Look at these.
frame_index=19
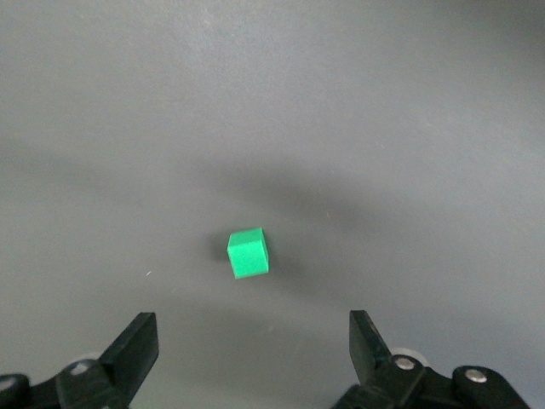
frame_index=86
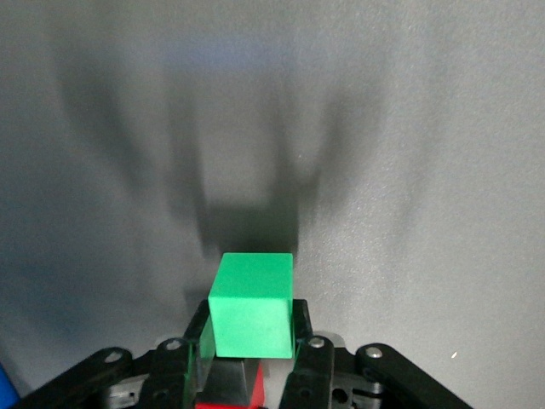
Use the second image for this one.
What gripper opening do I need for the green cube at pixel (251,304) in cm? Around 3.5 cm.
